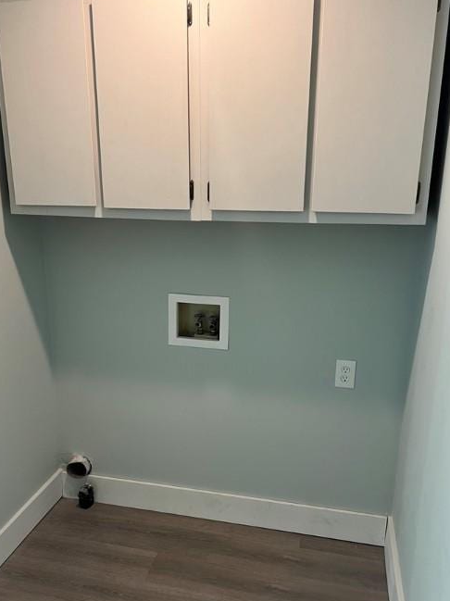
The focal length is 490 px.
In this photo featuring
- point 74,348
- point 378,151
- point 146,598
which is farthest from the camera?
point 74,348

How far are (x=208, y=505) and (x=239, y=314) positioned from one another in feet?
2.97

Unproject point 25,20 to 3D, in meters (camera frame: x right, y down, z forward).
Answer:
(-0.65, -0.91, 1.61)

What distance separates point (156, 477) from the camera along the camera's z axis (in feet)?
7.44

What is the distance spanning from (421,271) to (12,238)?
155 centimetres

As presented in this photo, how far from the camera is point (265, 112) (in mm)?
1536

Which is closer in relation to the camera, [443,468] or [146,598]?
[443,468]

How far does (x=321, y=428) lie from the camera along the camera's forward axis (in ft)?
6.72

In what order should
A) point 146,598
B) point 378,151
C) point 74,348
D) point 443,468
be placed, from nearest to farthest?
point 443,468, point 378,151, point 146,598, point 74,348

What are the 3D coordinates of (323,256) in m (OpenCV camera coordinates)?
(0.38, -0.17, 1.89)

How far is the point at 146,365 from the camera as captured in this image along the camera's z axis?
2.16m

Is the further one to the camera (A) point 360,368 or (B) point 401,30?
(A) point 360,368

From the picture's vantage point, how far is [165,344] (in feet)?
6.95

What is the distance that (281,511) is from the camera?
2147mm

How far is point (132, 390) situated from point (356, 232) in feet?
3.83

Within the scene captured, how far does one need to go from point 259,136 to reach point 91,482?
1.75 metres

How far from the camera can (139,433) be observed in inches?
88.1

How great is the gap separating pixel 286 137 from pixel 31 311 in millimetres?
1267

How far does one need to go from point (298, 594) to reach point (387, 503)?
20.8 inches

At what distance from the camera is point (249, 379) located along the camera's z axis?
6.78 ft

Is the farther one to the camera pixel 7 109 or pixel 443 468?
pixel 7 109

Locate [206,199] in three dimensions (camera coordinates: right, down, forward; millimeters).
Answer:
(-61, -337, 1653)

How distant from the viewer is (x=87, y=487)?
2295mm
